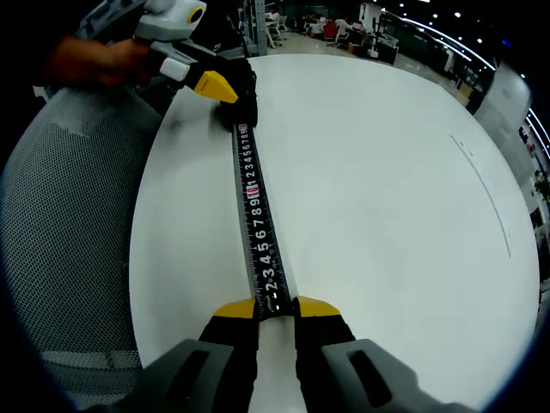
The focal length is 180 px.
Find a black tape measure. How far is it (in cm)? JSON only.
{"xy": [264, 262], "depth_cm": 12.7}
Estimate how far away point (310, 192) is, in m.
0.169
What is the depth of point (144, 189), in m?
0.179
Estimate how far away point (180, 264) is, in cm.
13.9
